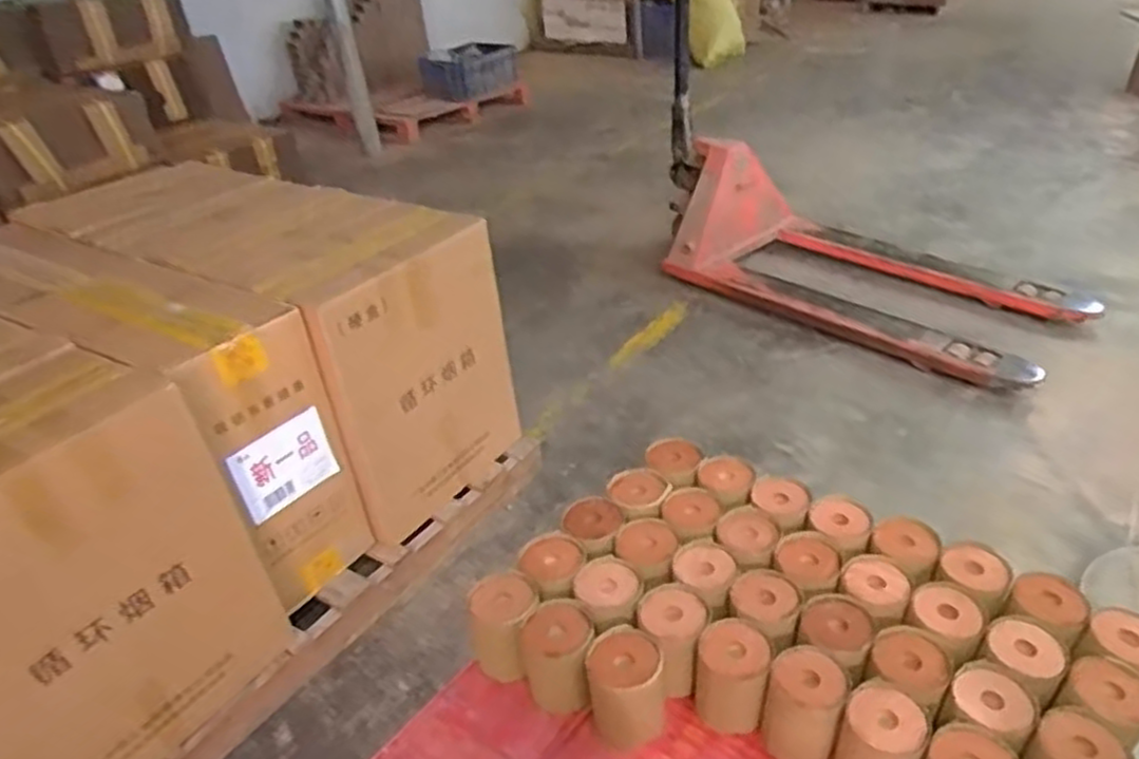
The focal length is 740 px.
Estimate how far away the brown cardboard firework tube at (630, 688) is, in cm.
84.8
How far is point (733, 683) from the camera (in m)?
0.820
